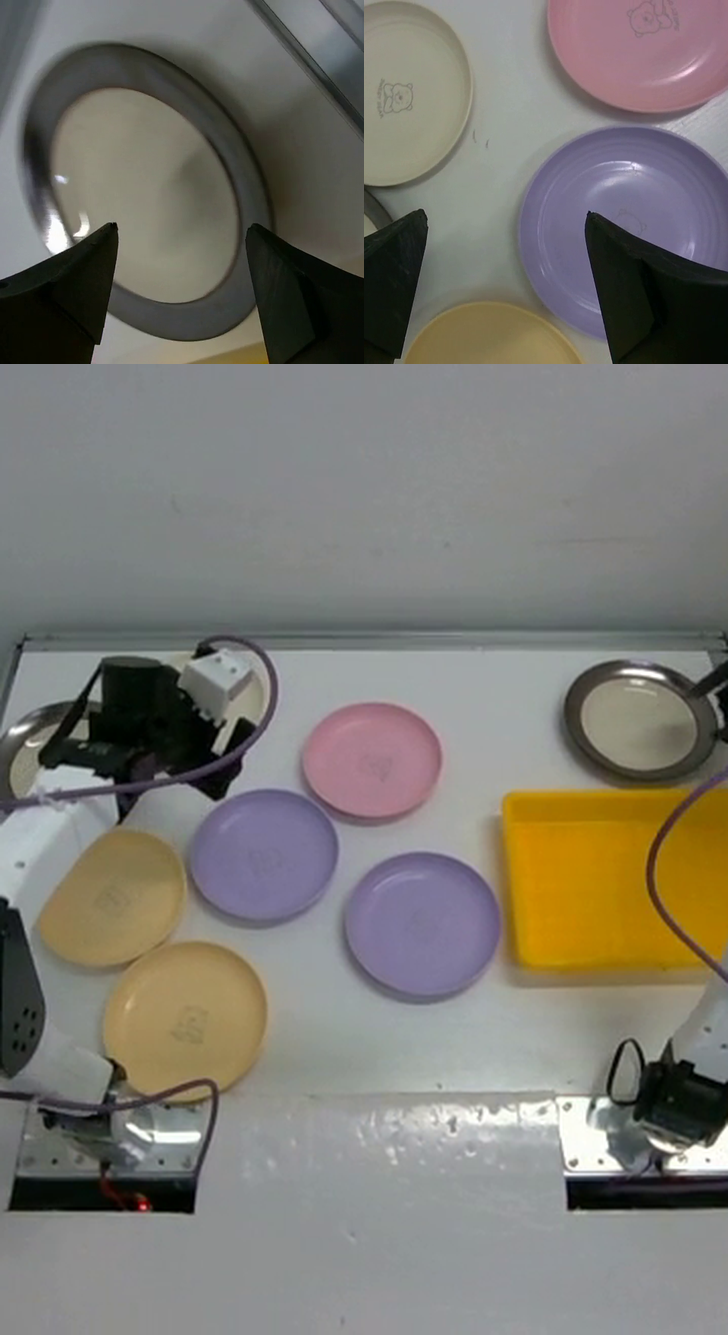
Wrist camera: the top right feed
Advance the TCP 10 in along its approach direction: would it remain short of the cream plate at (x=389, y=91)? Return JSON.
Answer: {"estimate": false}
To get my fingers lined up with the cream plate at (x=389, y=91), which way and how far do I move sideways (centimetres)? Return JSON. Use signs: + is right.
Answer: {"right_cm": -13.9}
